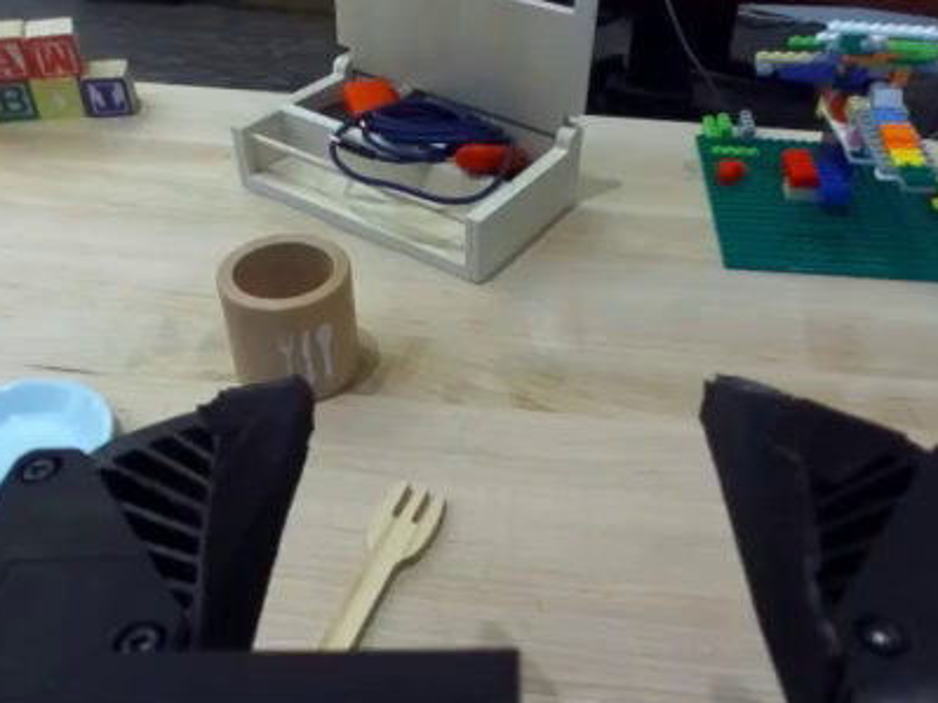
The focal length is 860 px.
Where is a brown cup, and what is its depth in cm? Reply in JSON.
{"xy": [287, 276], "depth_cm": 41.2}
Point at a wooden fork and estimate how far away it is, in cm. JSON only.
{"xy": [407, 518], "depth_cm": 35.0}
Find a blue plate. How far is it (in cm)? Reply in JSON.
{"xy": [19, 417], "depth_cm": 38.7}
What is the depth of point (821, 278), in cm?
49.1
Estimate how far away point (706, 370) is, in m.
0.428
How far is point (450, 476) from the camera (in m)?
0.372
